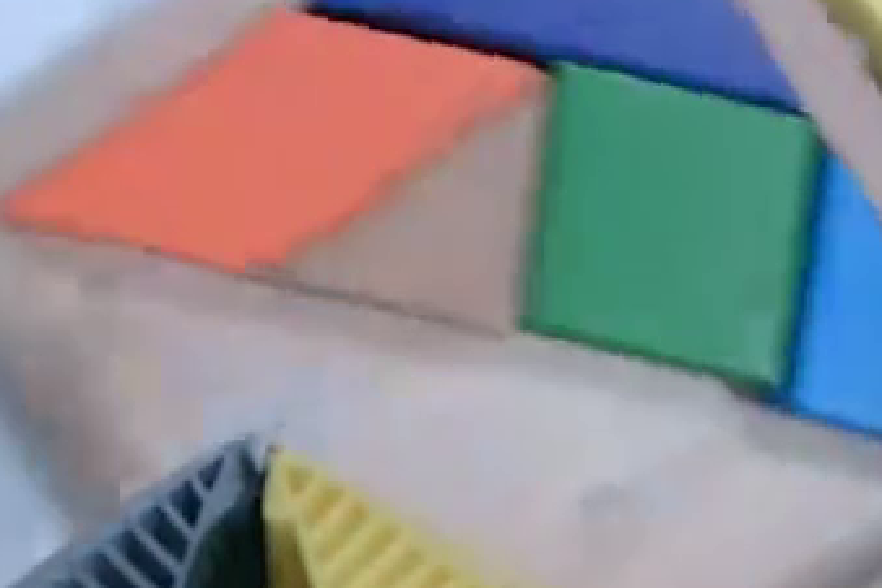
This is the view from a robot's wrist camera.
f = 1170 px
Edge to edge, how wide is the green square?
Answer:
3.7 centimeters.
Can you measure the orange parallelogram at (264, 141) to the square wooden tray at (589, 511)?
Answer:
6.7 centimeters.
